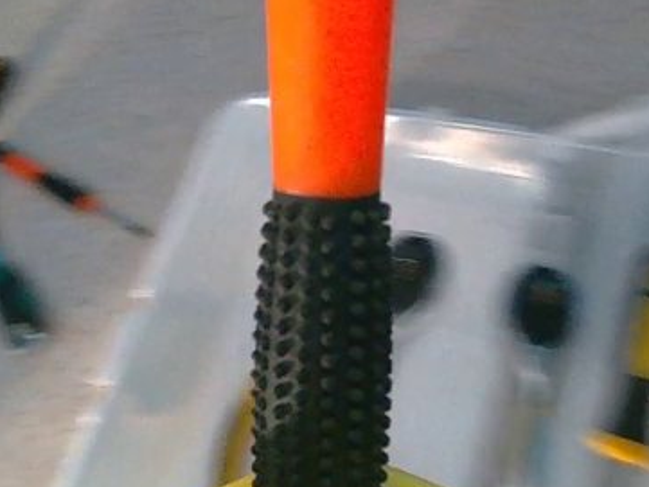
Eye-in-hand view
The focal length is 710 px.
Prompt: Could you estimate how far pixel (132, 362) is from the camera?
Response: 29.6 cm.

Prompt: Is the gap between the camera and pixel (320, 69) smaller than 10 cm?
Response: Yes.

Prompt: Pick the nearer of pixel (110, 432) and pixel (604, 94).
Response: Pixel (110, 432).

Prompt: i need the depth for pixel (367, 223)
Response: 6.4 cm.

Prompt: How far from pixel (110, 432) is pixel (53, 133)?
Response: 24.1 cm.

